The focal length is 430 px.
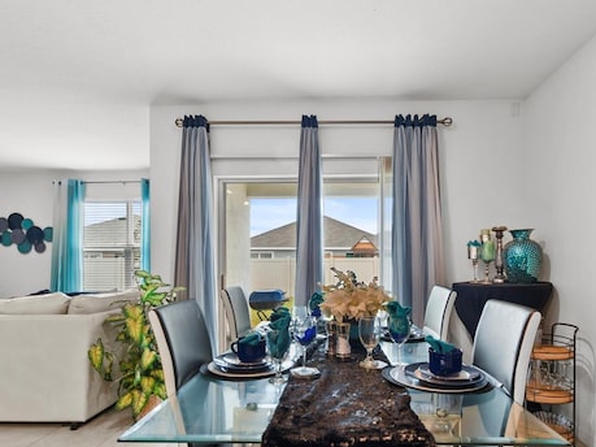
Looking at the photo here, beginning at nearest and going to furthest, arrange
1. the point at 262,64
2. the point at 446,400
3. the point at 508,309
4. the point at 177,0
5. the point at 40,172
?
the point at 446,400
the point at 508,309
the point at 177,0
the point at 262,64
the point at 40,172

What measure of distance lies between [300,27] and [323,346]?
183 cm

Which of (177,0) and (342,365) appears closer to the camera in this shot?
(342,365)

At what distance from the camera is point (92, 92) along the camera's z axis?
366 cm

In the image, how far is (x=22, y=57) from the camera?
10.1 feet

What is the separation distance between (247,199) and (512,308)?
9.31 feet

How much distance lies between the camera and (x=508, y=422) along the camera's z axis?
104 centimetres

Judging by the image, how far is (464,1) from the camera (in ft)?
7.32

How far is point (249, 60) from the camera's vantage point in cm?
301

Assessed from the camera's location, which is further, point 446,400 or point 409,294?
point 409,294

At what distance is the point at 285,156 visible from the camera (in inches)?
148

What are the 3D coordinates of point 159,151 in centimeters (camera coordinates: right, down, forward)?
(-120, -62, 385)

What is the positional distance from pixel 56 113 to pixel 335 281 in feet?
9.87

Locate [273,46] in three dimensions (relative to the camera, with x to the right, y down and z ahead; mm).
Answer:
(-148, -1129, 2800)

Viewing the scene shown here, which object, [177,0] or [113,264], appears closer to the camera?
[177,0]

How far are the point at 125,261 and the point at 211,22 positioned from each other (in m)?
5.18

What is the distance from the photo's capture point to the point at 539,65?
2912mm

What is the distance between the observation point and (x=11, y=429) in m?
3.03

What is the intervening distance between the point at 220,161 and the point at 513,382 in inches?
121

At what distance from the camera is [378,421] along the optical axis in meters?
1.04

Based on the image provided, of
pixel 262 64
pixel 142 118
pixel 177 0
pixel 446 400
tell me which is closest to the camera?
pixel 446 400

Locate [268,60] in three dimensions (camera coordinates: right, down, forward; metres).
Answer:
(-0.19, -1.11, 3.00)

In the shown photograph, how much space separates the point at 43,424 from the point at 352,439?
3011 mm
